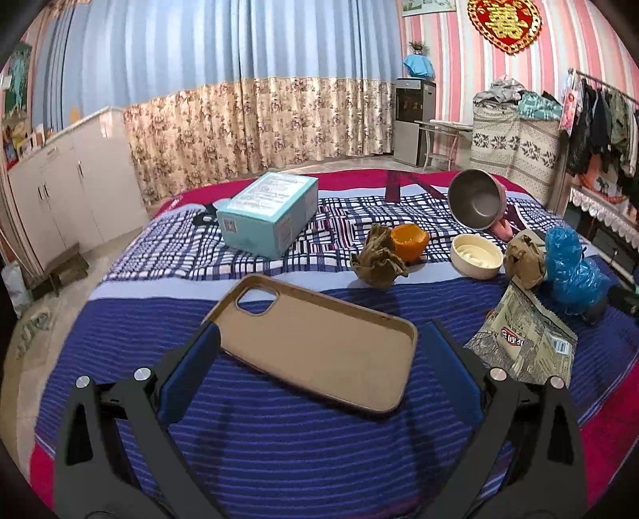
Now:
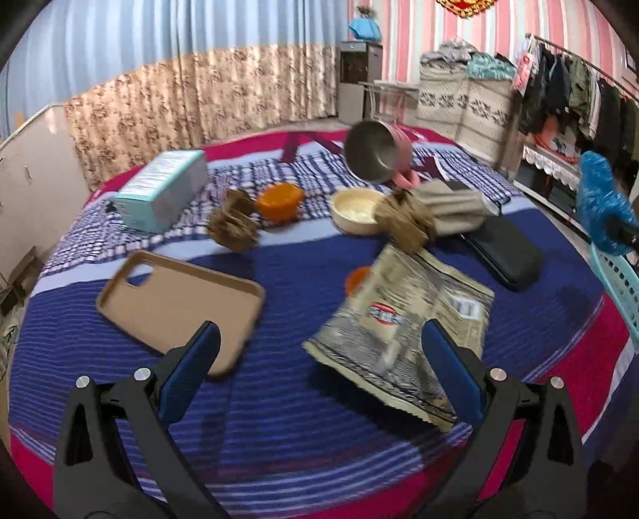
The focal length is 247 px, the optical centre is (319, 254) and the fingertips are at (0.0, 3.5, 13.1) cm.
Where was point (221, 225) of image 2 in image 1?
[379, 261]
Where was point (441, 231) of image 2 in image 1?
[545, 277]
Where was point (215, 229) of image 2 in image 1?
[367, 264]
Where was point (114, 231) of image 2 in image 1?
[210, 247]
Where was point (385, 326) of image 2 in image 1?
[512, 346]
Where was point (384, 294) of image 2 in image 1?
[509, 322]
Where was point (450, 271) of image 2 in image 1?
[549, 314]
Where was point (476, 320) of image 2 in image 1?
[567, 355]
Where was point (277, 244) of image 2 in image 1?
[410, 283]
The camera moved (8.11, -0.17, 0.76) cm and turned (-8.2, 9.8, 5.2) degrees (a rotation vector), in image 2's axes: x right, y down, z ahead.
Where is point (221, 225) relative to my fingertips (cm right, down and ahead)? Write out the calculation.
Match in image 1: (379, 261)
Lens distortion: small
Corrected for the turn = (379, 261) rotated by (8.2, -9.8, -5.2) degrees = (335, 222)
Shift in x = 335 - 221 = 114 px
Pixels from centre = 335 - 319 = 16 px
Depth = (focal length * move right - pixels from centre * move ahead) / shift = (247 * 8.11 - 16 * 0.76) / 114 = (2003.17 - 12.16) / 114 = 1991.01 / 114 = 17.5 cm
Right of the camera: about -7.3 cm
Down from the camera: about -2.2 cm
From the fingertips = (right, down, depth) - fingertips = (-7.3, -2.2, 17.5) - (0.0, 3.5, 13.1) = (-7.3, -5.7, 4.4) cm
Between the fingers? no
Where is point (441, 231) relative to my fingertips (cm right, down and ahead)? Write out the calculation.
Match in image 1: (545, 277)
Lens distortion: too large to triangulate
Estimated depth: about 20.0 cm
Right of the camera: about 10.9 cm
Down from the camera: about -2.0 cm
From the fingertips = (right, down, depth) - fingertips = (10.9, -2.0, 20.0) - (0.0, 3.5, 13.1) = (10.9, -5.5, 6.9) cm
Between the fingers? no
